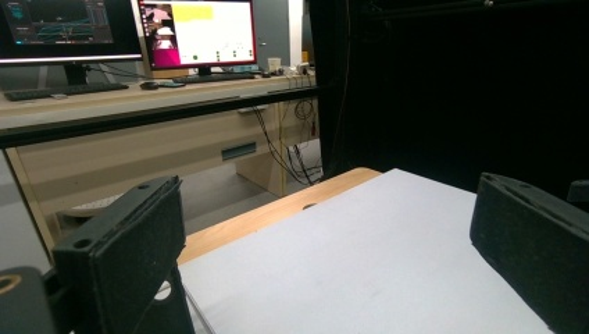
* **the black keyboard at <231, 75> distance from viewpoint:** 1759 mm
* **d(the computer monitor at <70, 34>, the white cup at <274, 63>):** 1092 mm
